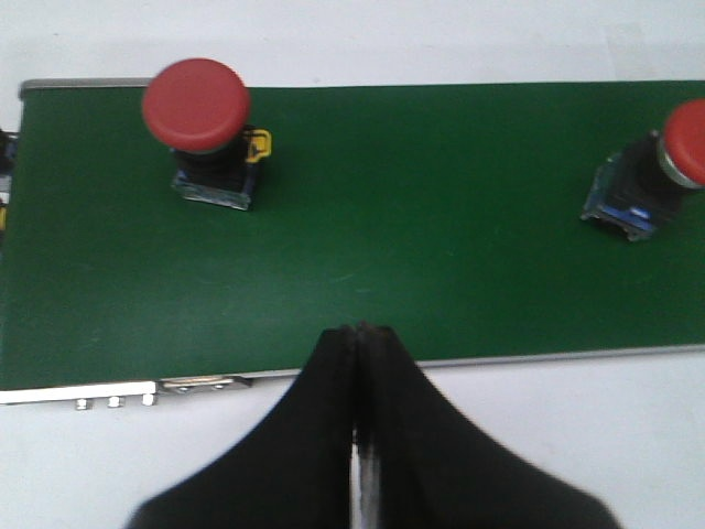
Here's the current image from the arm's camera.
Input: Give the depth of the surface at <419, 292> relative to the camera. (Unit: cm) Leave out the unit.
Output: 26
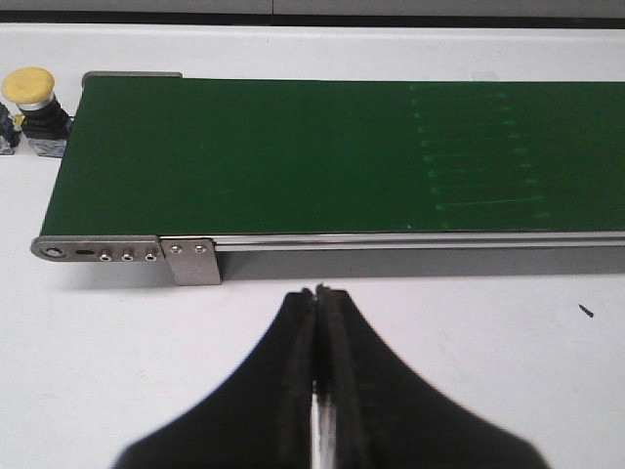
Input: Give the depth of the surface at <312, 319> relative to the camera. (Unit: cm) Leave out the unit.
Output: 11
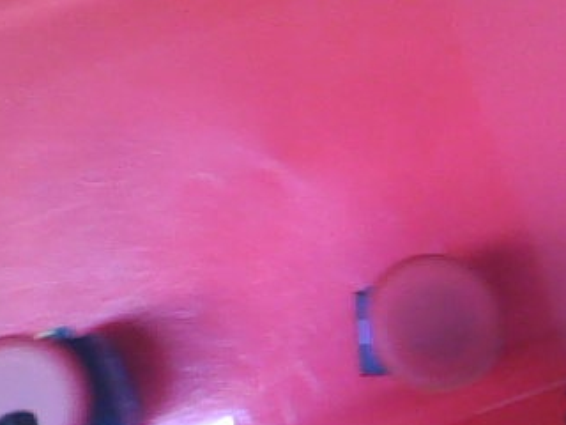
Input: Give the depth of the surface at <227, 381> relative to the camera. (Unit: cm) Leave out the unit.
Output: 31
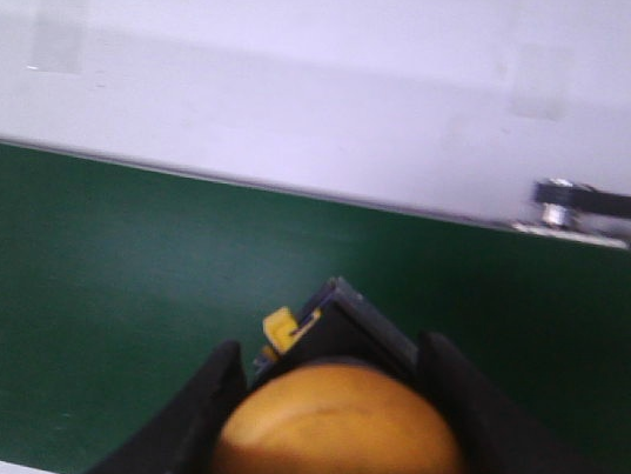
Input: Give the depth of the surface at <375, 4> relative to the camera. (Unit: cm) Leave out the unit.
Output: 32
